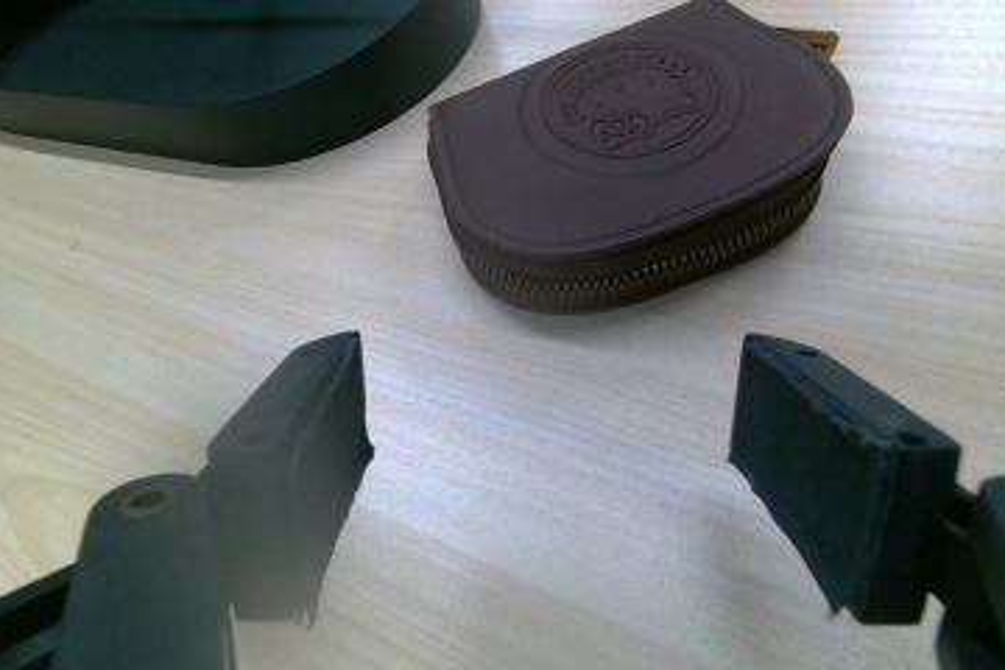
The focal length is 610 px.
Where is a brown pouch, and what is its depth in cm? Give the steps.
Pixel: (629, 160)
Opposite edges: (453, 236), (842, 80)
Apparent size = sqrt((842 - 453)^2 + (236 - 80)^2) = 419 px
Physical size ≈ 10.8 cm
Depth = focal length * physical size / apparent size = 610 * 10.8 / 419 = 15.7 cm
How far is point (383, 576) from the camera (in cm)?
14.0
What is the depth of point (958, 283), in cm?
14.6
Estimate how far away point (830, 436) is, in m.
0.074
